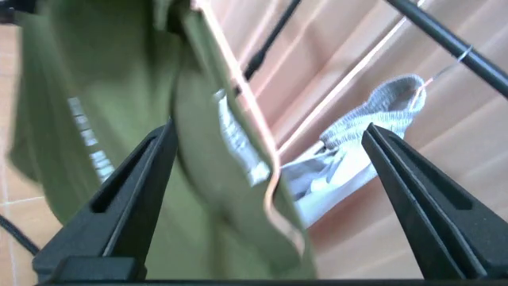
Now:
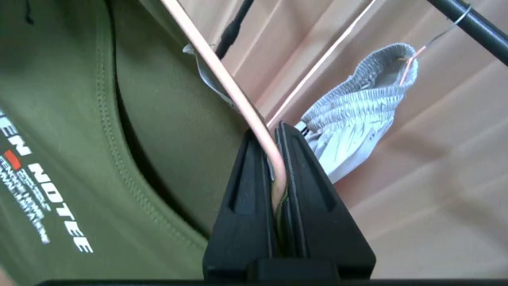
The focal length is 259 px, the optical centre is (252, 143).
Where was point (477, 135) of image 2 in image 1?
[483, 163]
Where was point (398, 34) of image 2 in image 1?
[409, 67]
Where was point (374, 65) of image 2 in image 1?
[387, 94]
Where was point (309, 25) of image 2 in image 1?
[327, 55]
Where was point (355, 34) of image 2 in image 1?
[369, 66]
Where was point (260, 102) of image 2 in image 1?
[277, 123]
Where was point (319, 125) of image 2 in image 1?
[336, 143]
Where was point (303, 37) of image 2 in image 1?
[321, 66]
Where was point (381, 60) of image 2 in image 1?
[394, 90]
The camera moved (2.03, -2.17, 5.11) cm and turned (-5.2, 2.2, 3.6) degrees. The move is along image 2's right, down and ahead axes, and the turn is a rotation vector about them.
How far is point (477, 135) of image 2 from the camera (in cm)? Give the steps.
In image 1: (483, 163)
Lens distortion: small
Corrected for the turn = (483, 163) rotated by (5.2, -2.2, -3.6) degrees = (466, 125)
Disparity in x = 466 - 477 = -11 px
Pixels from centre = 466 - 252 = 214 px
Depth = (focal length * move right - pixels from centre * move ahead) / disparity = (259 * 2.03 - 214 * 5.11) / (-11) = (525.77 - 1093.54) / (-11) = -567.77 / (-11) = 51.6 cm
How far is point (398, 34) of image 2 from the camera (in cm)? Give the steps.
In image 1: (409, 67)
Lens distortion: small
Corrected for the turn = (409, 67) rotated by (5.2, -2.2, -3.6) degrees = (395, 33)
Disparity in x = 395 - 398 = -3 px, too small to triangulate
Estimated depth ≈ 56.0 cm
